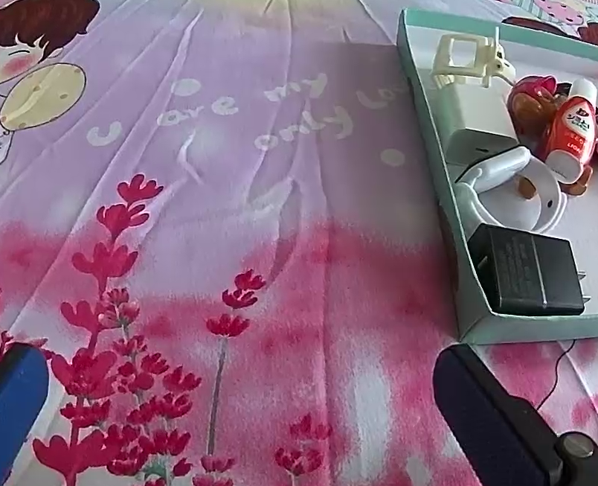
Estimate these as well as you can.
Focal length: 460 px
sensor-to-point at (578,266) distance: 21.4 centimetres
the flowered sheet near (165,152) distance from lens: 23.8 centimetres
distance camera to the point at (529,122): 24.2 centimetres
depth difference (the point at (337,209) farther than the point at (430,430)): 6.2 centimetres
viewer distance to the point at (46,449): 14.3 centimetres
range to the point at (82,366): 16.5 centimetres
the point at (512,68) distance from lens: 25.9 centimetres
